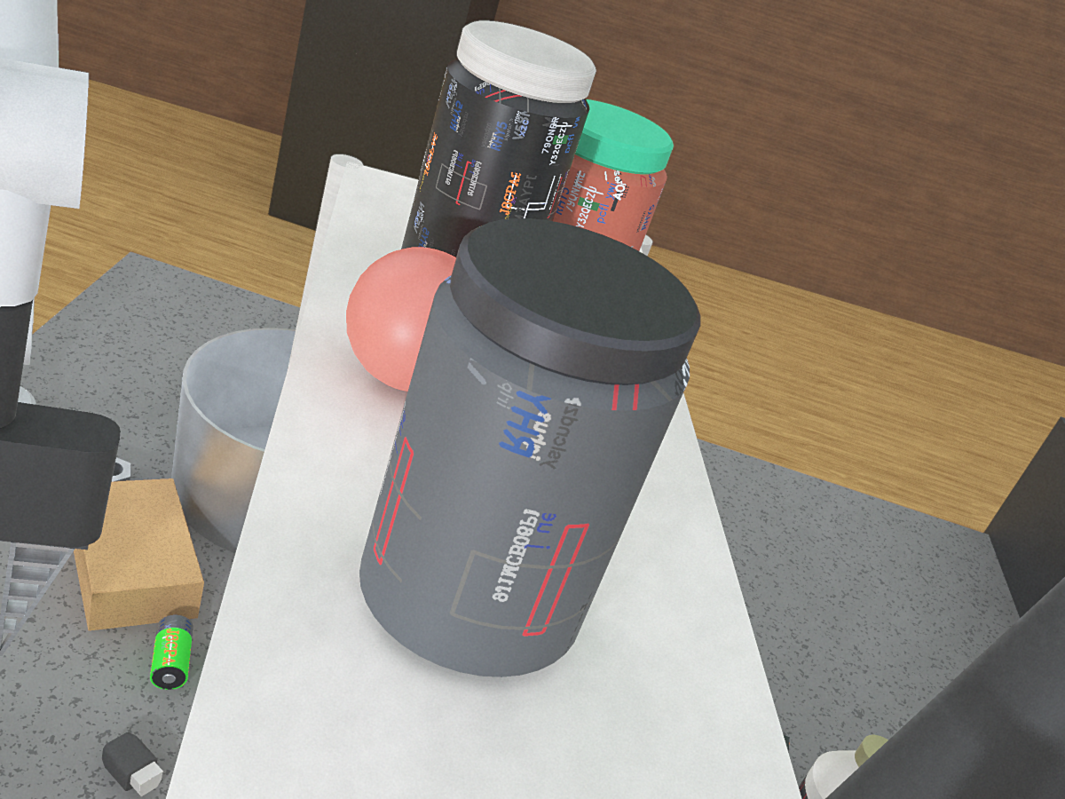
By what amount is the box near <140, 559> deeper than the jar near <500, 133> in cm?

33.9 centimetres.

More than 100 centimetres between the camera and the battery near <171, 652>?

Nope.

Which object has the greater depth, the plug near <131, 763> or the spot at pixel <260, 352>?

The spot at pixel <260, 352>.

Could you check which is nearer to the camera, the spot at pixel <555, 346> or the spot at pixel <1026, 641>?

The spot at pixel <555, 346>.

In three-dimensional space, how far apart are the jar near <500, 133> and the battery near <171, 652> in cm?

48.8 centimetres.

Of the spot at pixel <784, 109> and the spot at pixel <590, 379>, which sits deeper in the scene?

The spot at pixel <784, 109>.

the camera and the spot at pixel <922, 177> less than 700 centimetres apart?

Yep.

